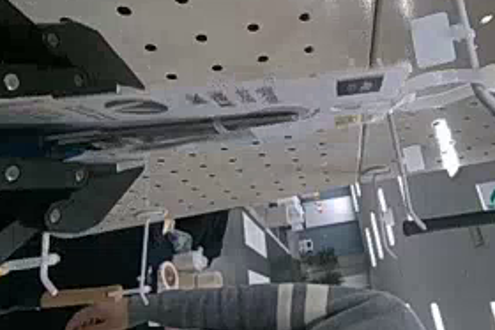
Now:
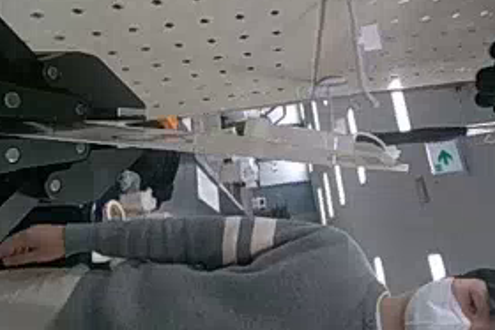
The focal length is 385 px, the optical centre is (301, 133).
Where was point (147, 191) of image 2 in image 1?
[198, 250]
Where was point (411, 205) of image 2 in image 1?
[465, 247]
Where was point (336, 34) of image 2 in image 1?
[378, 138]
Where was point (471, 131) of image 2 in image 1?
out of view
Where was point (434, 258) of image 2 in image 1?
out of view
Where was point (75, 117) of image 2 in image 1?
on the gripper
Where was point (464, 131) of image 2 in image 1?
out of view
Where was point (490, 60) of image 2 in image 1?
out of view
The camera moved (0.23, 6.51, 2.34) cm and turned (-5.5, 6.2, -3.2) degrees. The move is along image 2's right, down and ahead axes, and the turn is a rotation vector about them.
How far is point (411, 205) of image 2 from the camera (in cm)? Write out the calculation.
In image 1: (465, 247)
Lens distortion: small
Without the rotation = (465, 247) rotated by (5.5, -6.2, 3.2) degrees = (409, 212)
Parallax in y = 212 − 205 = 7 px, too small to triangulate
Estimated depth ≈ 315.1 cm
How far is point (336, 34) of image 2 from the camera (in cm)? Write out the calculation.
In image 1: (378, 138)
Lens distortion: small
Without the rotation = (378, 138) rotated by (5.5, -6.2, 3.2) degrees = (336, 104)
Parallax in y = 104 − 34 = 70 px
Pixels from centre = 104 − 133 = -29 px
Depth = (focal length × move down − pixels from centre × move ahead) ÷ parallax = (385 × 6.51 − (-29) × 2.34) ÷ 70 = (2506.35 − (-67.86)) ÷ 70 = 2574.21 ÷ 70 = 36.8 cm
